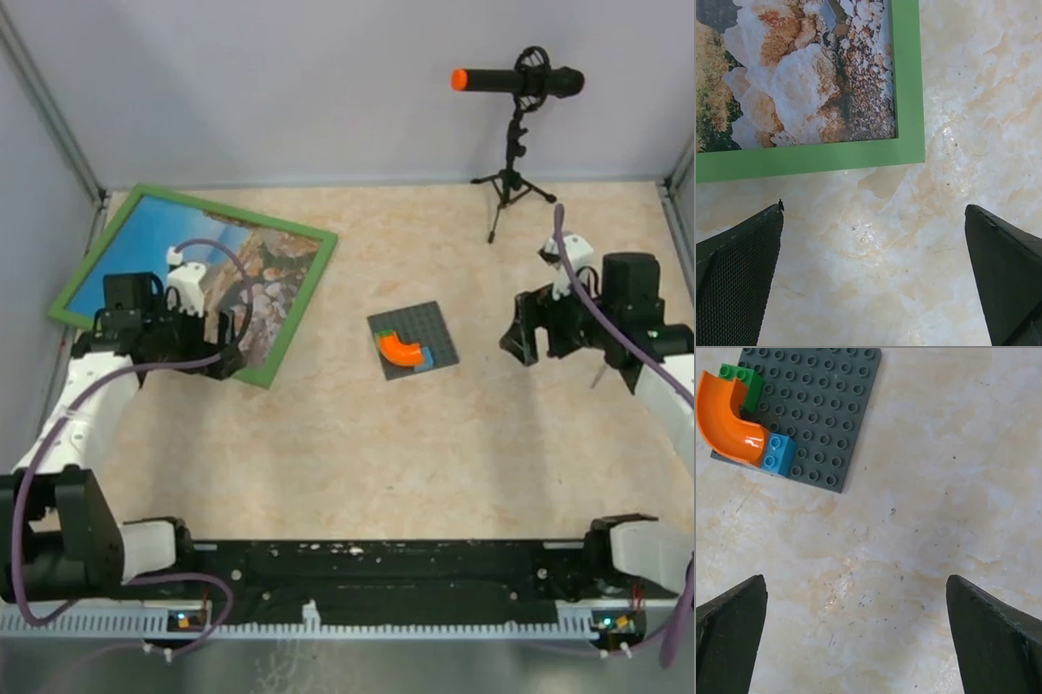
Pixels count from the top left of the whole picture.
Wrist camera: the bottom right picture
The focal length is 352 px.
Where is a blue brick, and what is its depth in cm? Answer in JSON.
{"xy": [779, 454], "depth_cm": 28.6}
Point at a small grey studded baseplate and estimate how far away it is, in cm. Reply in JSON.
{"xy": [833, 404], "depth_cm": 30.4}
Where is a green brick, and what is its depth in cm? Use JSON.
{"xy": [744, 377], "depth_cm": 29.2}
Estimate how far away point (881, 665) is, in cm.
29.1
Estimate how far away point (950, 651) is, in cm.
28.2
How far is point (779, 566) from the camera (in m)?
0.312
